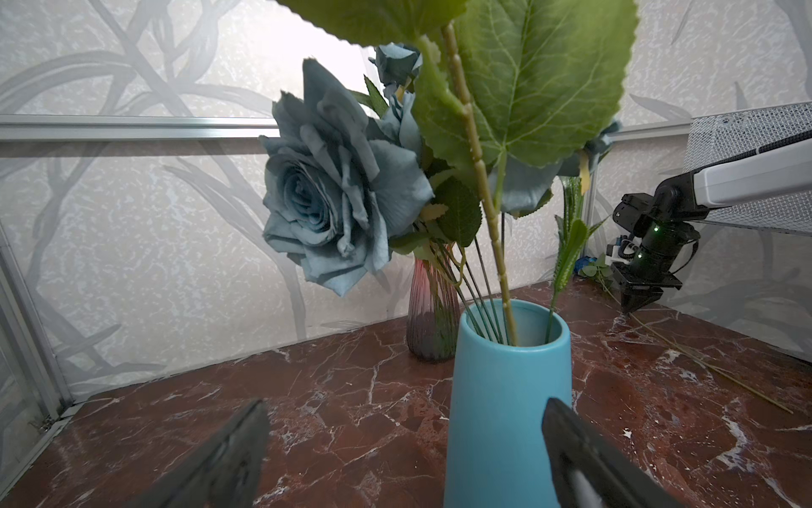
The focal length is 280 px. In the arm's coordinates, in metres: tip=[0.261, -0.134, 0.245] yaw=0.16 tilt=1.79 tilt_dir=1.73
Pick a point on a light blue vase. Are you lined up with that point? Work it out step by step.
Light blue vase: at (506, 378)
Going straight down, the gripper lands: below the picture
Offset right in the picture ≈ 0.057 m
Offset up in the picture ≈ 0.065 m
Picture right, in the arm's axes = (cos(yaw), sin(yaw)) = (cos(0.16), sin(0.16)) = (0.987, 0.159)
Picture up, in the arm's axes = (-sin(yaw), cos(yaw)) = (-0.159, 0.987)
Move = offset right × picture right + offset up × picture up = 0.057 × (0.987, 0.159) + 0.065 × (-0.159, 0.987) = (0.046, 0.073) m
Goal = tip + move = (0.261, -0.134) + (0.046, 0.073) = (0.307, -0.061) m
Length of the move = √(0.046² + 0.073²) = 0.086 m
Lined up (within 0.02 m)? 0.086 ≥ 0.02, so no
